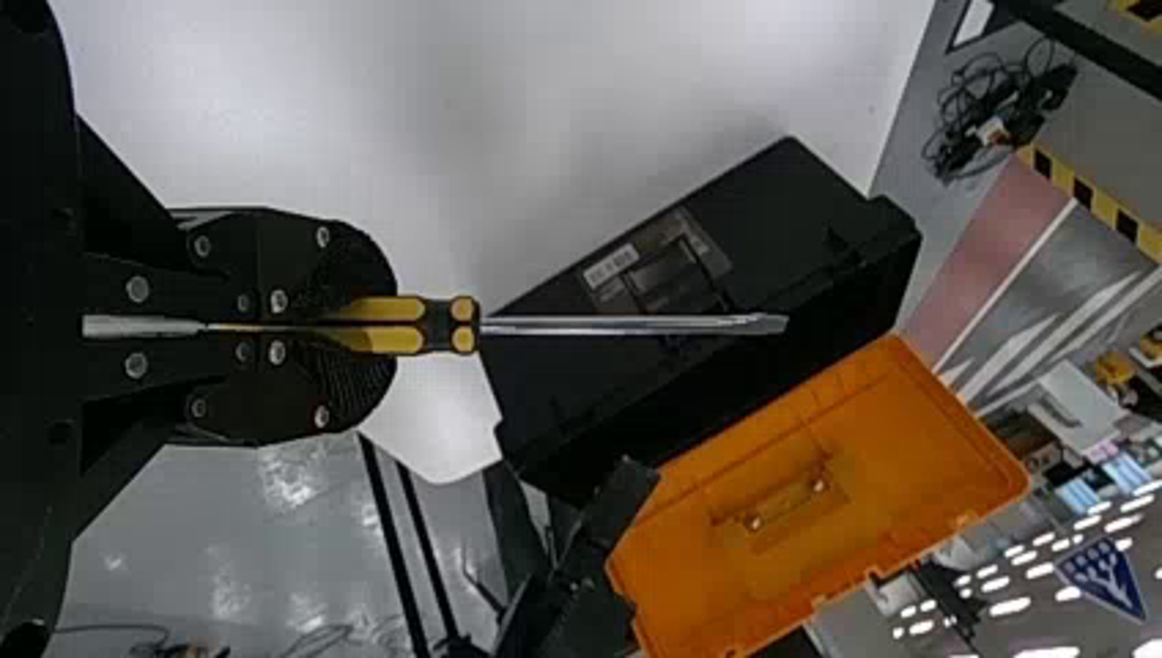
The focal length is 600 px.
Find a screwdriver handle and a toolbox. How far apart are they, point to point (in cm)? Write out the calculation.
Screwdriver handle: pixel (390, 324), depth ≈ 16.7 cm
Toolbox: pixel (776, 242), depth ≈ 46.2 cm
Offset in the image plane ≈ 21.6 cm
Depth offset = 46.2 - 16.7 = 29.5 cm
Distance = √(offset in the image plane² + depth offset²) = √(21.6² + 29.5²) = 36.6 cm
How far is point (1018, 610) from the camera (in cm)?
728.8
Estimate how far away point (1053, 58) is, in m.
1.998
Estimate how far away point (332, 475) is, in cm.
207.4
